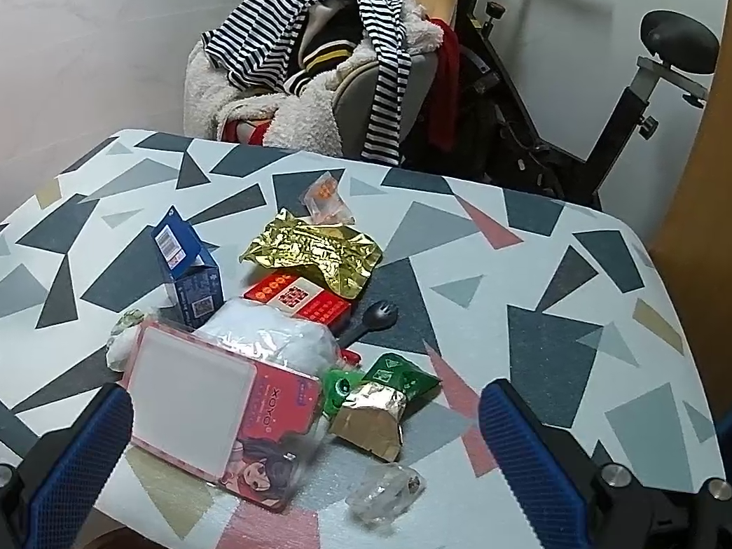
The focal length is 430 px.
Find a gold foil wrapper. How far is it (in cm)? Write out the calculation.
Location: (340, 258)
Endpoints: (262, 231), (370, 271)
Apparent size = √((370 - 262)² + (271 - 231)²) = 115 px
Real size ≈ 12.6 cm
Distance from the camera = focal length × real size / apparent size = 430 × 12.6 / 115 = 47.1 cm
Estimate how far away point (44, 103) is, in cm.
100.7
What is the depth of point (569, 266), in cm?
46.7
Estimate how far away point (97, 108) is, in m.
1.099
